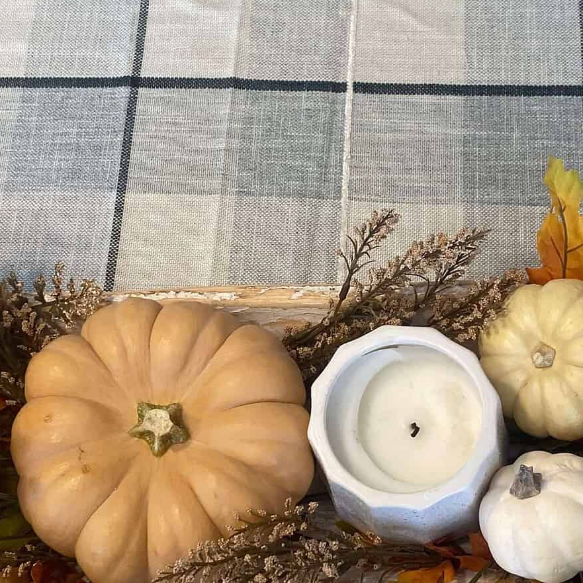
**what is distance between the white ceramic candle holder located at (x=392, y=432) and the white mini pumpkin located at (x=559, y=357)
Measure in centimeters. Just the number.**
9.0

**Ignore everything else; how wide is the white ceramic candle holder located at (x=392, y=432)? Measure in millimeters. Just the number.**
94

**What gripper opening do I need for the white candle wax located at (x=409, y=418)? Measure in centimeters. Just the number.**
7.2

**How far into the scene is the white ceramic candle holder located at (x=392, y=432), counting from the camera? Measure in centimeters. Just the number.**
55.3

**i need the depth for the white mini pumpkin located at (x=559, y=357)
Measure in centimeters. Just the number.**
53.9

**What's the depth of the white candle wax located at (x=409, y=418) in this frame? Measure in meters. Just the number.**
0.553

